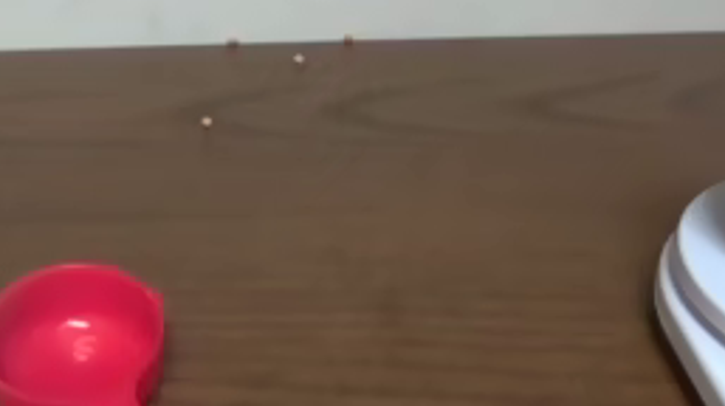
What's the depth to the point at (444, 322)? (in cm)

Around 37.3 cm.

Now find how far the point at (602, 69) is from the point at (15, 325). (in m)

Around 0.402 m.

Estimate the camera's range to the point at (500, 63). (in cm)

Around 58.9 cm.

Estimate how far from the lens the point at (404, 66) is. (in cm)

Around 58.2 cm.

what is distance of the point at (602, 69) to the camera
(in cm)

Around 58.8 cm.

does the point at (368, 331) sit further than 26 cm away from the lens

Yes.

